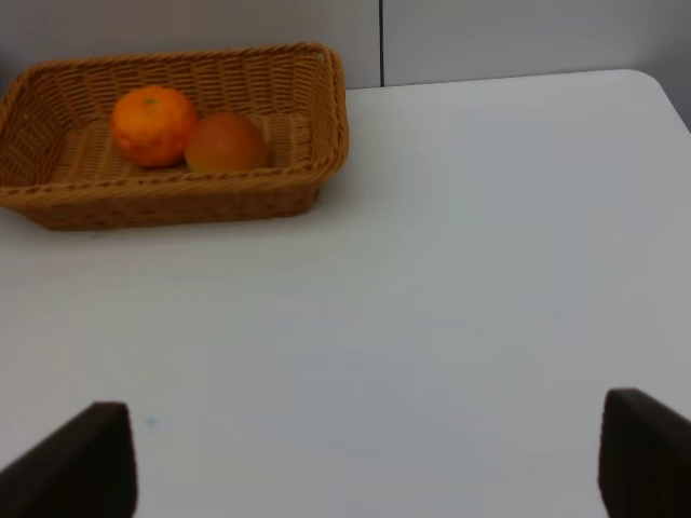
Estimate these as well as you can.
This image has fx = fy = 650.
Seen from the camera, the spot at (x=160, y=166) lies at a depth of 0.58 metres.
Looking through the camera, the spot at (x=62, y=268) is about 0.53 metres away.
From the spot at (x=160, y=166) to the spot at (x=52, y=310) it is 0.15 metres.
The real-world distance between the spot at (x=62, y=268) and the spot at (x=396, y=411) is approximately 0.30 metres.
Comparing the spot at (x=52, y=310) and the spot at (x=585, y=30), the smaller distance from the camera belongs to the spot at (x=52, y=310).
